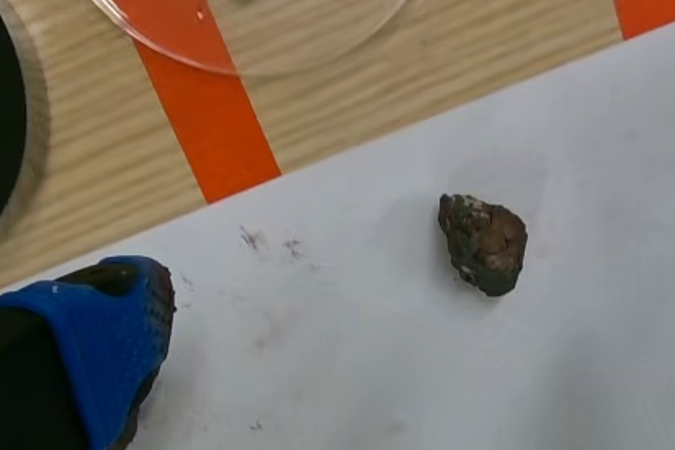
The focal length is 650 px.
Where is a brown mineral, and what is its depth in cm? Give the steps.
Pixel: (484, 244)
Opposite edges: (472, 285), (486, 201)
Apparent size = sqrt((486 - 472)^2 + (285 - 201)^2) = 85 px
True size ≈ 2.1 cm
Depth = focal length * true size / apparent size = 650 * 2.1 / 85 = 16.1 cm
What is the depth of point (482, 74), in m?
0.162
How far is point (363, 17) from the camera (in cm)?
15.6
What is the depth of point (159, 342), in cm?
10.9
